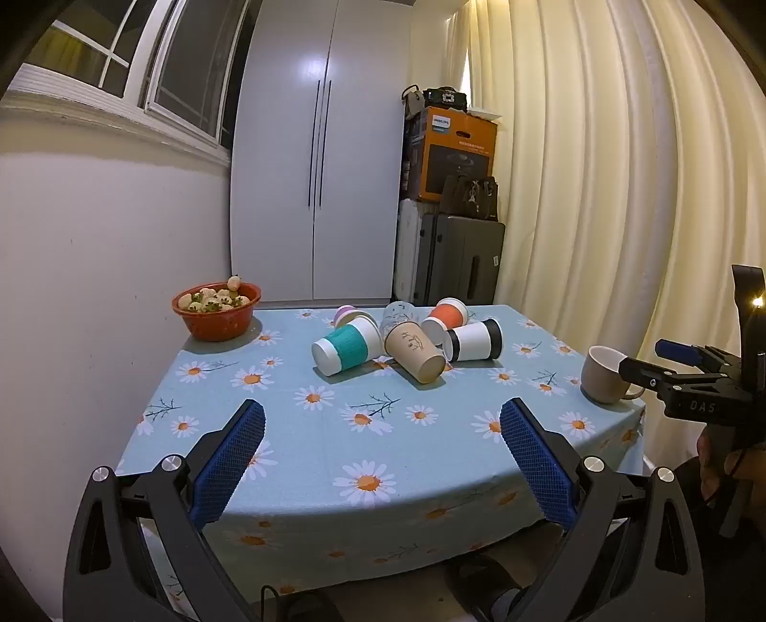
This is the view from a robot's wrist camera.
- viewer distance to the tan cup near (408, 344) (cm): 44
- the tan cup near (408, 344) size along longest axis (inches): 4
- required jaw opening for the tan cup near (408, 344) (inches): 2
